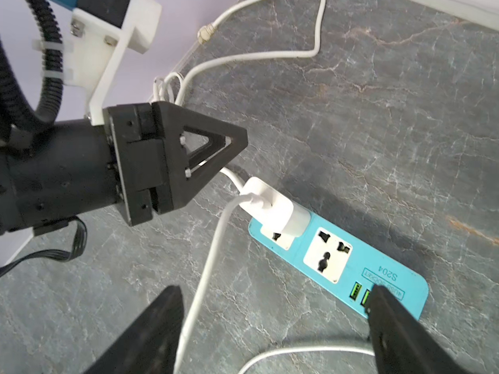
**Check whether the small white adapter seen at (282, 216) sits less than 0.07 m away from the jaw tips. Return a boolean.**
false

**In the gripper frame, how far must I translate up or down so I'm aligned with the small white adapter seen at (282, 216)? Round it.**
0.05 m down

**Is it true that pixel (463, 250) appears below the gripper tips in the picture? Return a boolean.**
false

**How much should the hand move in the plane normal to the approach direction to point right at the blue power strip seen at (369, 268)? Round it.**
0.08 m right, 0.09 m down

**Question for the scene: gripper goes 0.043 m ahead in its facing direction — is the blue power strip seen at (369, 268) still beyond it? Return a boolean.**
true

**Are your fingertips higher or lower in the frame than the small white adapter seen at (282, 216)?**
lower

